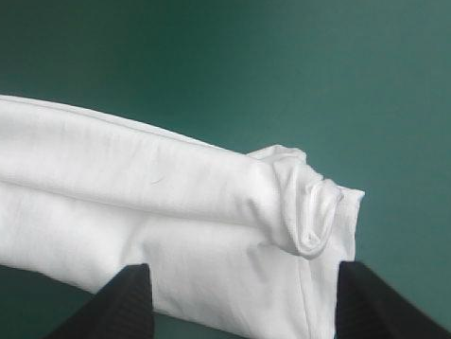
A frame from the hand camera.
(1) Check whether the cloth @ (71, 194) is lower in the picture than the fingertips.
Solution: no
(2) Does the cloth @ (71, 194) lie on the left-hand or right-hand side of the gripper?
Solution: left
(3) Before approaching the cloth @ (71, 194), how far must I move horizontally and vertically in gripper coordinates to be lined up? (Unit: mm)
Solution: 115 mm to the left; 56 mm down
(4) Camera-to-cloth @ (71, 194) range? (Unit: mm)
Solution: 326 mm
